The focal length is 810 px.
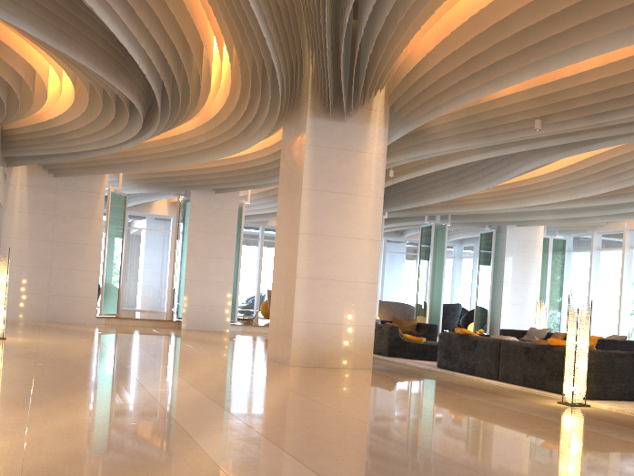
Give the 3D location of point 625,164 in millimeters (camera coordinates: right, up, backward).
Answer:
(5580, 1326, -14686)

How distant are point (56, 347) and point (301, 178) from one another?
4369 millimetres

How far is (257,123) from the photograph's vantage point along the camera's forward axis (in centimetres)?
1300

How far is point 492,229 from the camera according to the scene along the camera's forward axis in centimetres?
2374

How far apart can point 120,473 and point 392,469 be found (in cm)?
153

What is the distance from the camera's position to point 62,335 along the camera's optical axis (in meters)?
14.7

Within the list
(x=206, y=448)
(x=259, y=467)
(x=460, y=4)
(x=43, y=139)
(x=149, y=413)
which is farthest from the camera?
(x=43, y=139)

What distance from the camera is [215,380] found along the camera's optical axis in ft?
28.4

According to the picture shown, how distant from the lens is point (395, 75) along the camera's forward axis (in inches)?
441

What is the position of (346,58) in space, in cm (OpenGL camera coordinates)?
(36, 223, -1023)

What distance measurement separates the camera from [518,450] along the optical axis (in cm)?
549

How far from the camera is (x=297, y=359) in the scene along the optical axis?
11.3 meters

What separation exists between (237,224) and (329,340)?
34.9ft

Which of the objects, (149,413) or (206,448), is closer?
(206,448)

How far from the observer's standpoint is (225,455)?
15.2 ft

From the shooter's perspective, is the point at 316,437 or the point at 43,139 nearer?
the point at 316,437

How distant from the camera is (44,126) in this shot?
15.5 m

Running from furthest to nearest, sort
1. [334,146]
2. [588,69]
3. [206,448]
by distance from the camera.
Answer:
[334,146]
[588,69]
[206,448]

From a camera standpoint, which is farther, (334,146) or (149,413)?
(334,146)

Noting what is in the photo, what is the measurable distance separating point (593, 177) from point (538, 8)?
8.81m

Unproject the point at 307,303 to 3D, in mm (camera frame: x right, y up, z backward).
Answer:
(-128, -927, -11359)

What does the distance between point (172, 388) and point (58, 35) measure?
4090 millimetres

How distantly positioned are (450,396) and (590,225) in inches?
638
